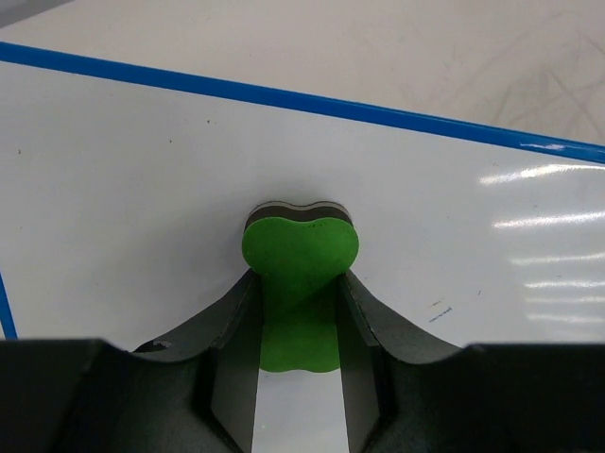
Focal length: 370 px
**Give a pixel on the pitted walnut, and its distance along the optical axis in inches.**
No pitted walnut in view, so I can't say.

**I need to know: is the surface at (x=383, y=377) over 1 inch from the camera?**
Yes

**Tell me: the surface at (x=224, y=340) or the surface at (x=278, y=354), which is nearer the camera?**
The surface at (x=224, y=340)

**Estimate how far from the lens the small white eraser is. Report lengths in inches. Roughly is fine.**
This photo doesn't show any small white eraser.

